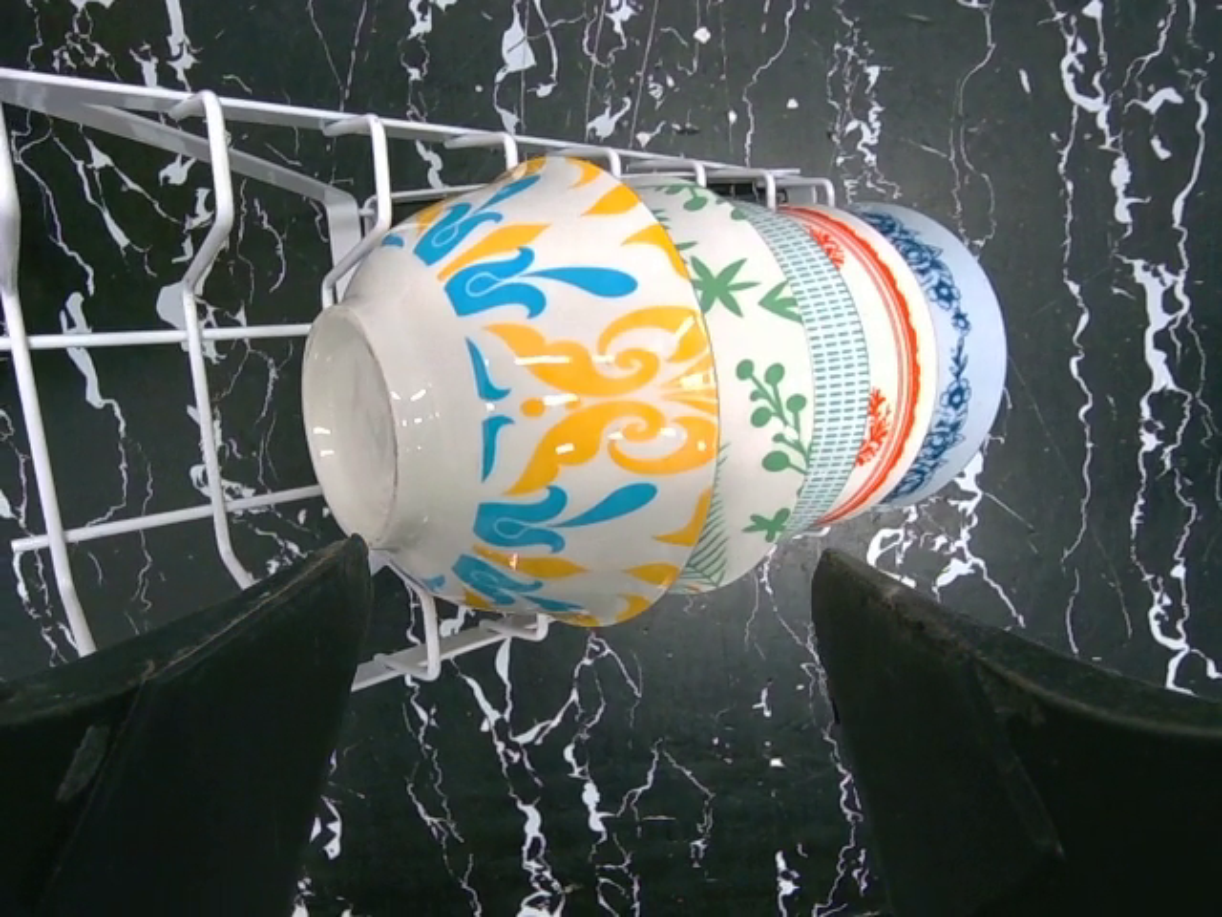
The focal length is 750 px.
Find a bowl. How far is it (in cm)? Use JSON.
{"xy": [510, 383], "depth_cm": 14.2}
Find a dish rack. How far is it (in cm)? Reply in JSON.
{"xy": [90, 106], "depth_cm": 16.9}
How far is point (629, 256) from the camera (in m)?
0.151
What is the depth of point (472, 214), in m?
0.158
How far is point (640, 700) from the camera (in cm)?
37.5
